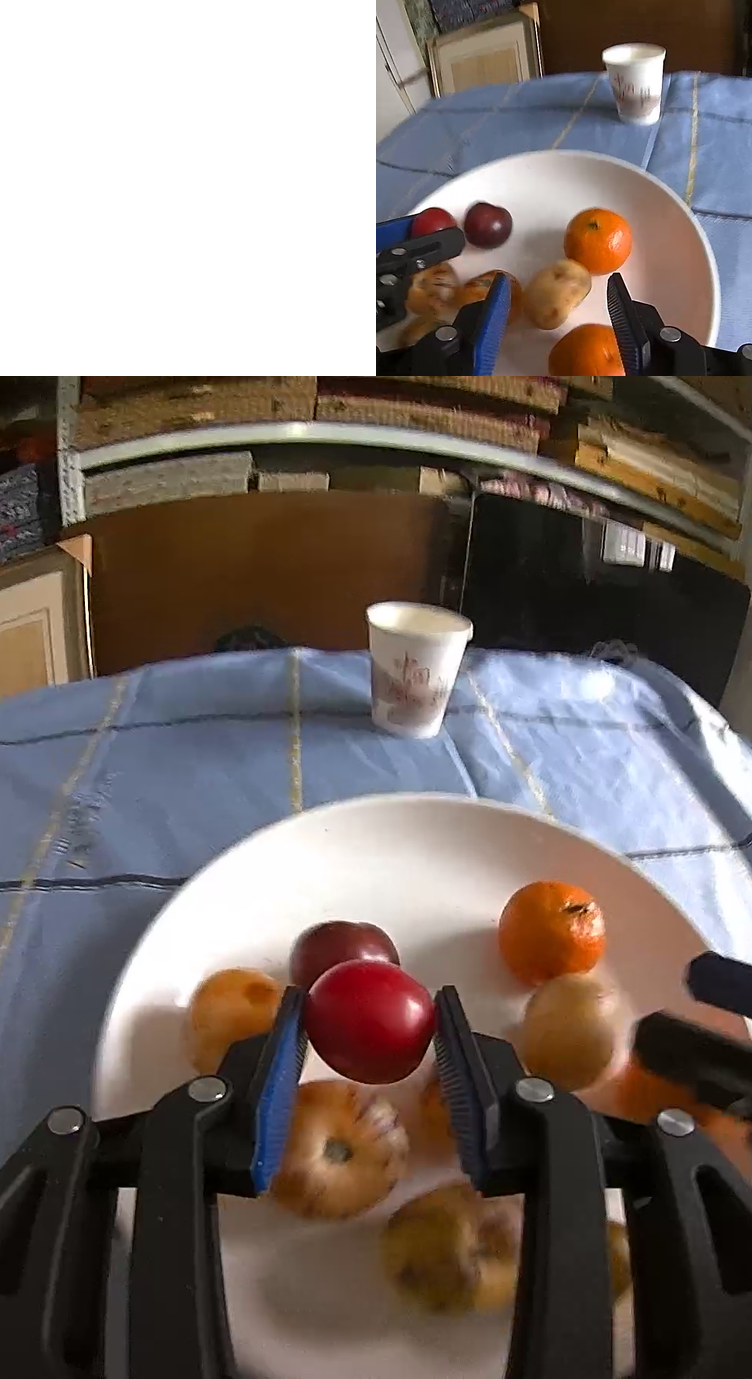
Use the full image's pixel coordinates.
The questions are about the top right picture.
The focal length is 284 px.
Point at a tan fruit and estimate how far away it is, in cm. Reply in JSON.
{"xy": [556, 293], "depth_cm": 14.9}
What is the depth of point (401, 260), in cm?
11.5
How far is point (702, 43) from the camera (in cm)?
84.2
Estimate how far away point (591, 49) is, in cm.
103.2
